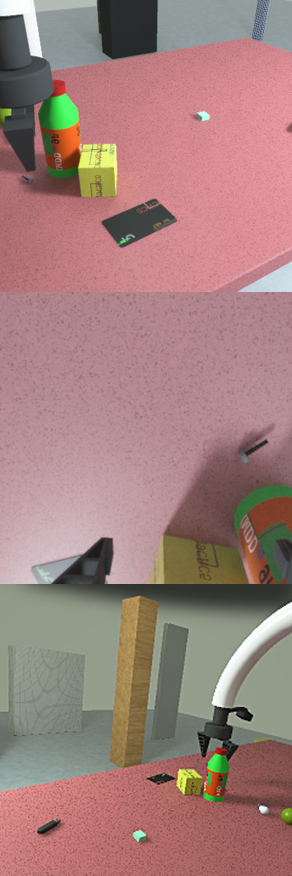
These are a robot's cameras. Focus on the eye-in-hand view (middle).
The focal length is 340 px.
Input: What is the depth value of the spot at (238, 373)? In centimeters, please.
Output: Around 20.8 centimeters
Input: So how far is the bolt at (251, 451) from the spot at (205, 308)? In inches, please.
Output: Around 3.7 inches
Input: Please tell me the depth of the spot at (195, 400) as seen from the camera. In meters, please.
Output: Around 0.216 meters
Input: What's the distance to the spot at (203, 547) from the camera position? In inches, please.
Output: Around 10.0 inches
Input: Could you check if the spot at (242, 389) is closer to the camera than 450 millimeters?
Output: Yes
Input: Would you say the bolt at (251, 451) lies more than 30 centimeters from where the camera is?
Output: No
